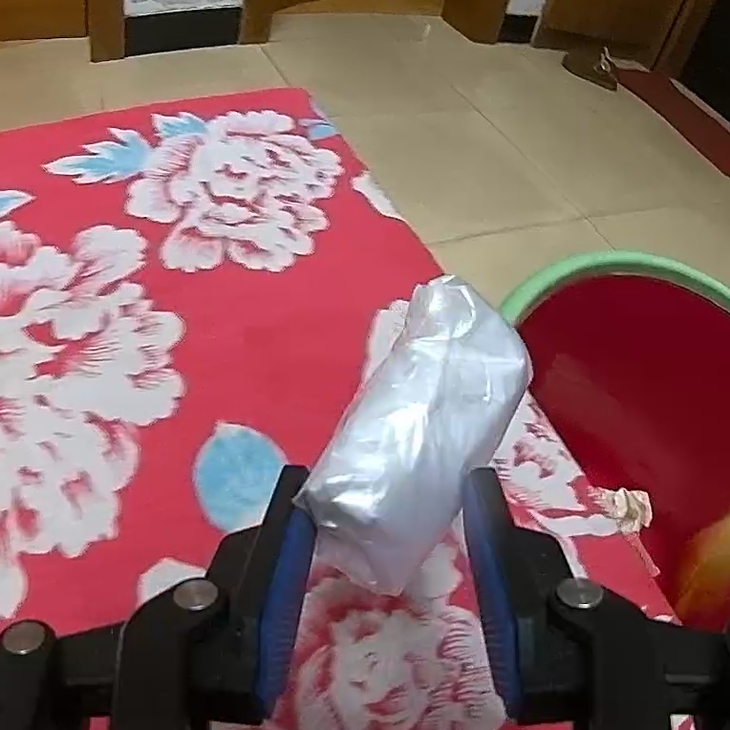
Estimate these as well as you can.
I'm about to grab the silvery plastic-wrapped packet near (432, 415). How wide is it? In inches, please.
1.2 inches

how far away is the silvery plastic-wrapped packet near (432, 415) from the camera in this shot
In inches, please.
4.7 inches

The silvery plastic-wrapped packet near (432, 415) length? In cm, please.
6.8 centimetres

